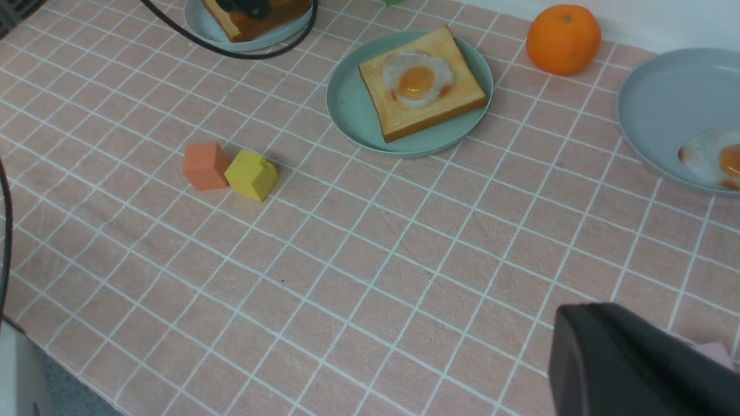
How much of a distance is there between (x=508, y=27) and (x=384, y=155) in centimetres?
23.9

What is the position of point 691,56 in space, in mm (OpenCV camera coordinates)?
(329, -171, 560)

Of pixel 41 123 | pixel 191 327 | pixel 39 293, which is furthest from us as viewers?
pixel 41 123

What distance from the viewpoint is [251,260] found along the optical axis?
20.51 inches

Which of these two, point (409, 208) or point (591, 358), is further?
point (409, 208)

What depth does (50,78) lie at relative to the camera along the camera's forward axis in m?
0.718

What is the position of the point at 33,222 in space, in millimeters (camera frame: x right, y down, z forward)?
(-387, 6, 586)

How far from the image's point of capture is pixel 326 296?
19.23 inches

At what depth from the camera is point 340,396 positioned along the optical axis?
0.439m

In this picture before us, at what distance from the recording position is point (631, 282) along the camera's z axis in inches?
17.93

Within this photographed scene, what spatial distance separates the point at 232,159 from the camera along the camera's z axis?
1.952ft

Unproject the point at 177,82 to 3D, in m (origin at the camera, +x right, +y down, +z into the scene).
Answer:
(-0.262, -0.173, 0.678)

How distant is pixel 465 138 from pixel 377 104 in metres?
0.104

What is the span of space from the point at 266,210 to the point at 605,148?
35.3cm

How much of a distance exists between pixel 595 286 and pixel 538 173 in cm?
12.9

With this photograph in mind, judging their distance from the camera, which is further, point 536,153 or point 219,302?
point 536,153

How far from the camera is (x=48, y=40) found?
768 mm

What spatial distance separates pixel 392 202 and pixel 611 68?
11.52 inches

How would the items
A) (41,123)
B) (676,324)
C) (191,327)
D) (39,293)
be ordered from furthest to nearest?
(41,123) → (39,293) → (191,327) → (676,324)

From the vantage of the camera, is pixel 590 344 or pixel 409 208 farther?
pixel 409 208

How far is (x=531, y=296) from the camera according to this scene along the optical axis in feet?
1.511

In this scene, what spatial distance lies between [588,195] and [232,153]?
0.386 metres

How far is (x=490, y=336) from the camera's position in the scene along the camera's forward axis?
0.447 metres
